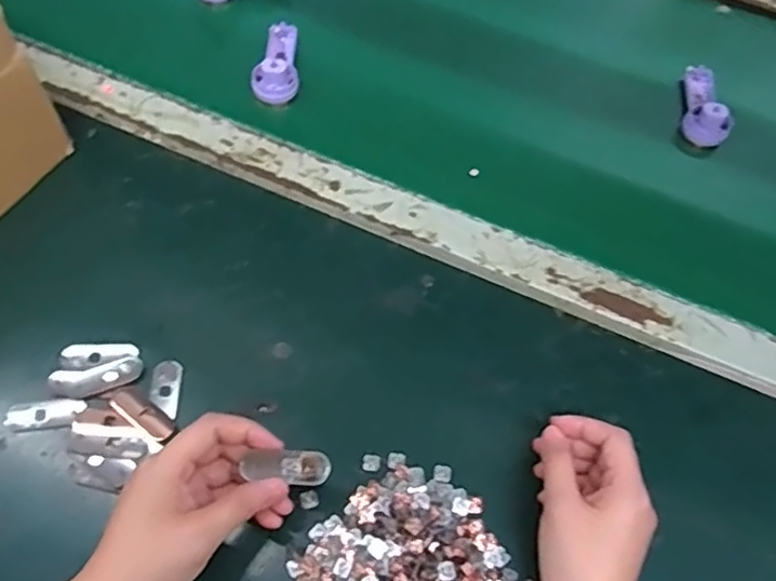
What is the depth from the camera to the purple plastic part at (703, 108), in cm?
61.8
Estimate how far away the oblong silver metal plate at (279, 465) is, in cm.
38.6
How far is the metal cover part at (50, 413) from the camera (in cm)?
44.1
